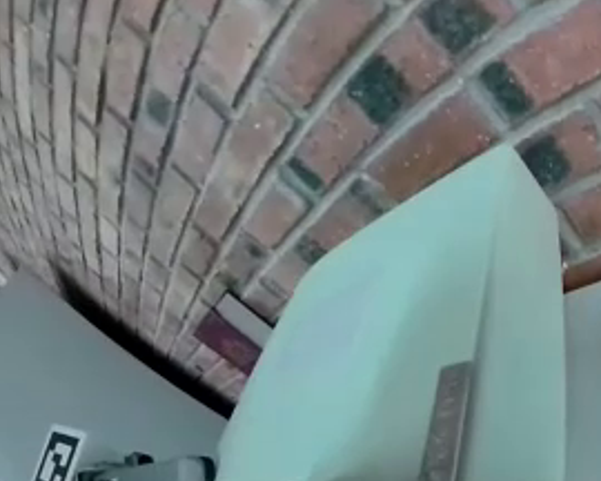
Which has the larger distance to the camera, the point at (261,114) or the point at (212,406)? the point at (212,406)
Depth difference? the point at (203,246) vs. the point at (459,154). approx. 27.1cm
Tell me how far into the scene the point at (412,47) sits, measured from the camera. approx. 21.8cm
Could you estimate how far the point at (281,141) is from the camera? approx. 32.7cm
